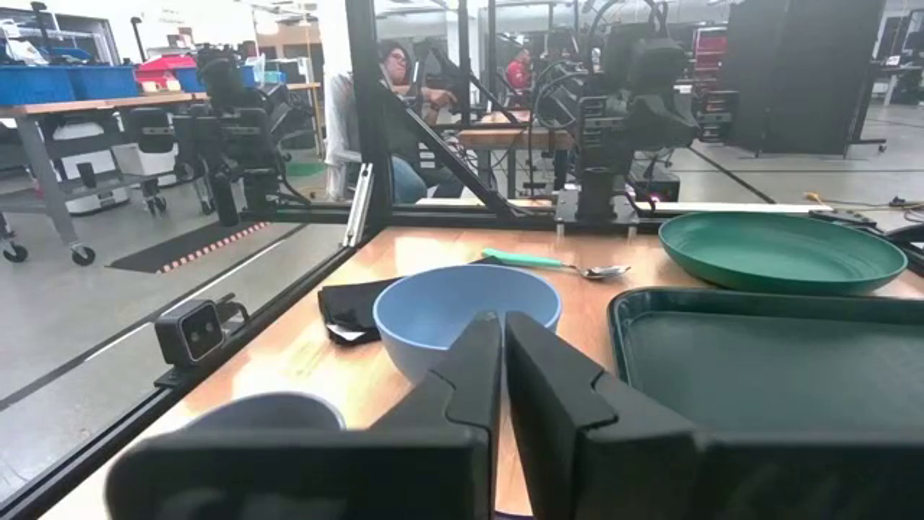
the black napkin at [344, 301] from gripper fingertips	16.9 inches
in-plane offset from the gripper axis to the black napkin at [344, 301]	left 5.5 inches and down 6.6 inches
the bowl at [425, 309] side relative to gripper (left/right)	left
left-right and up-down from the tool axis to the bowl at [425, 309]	left 1.8 inches and down 5.4 inches
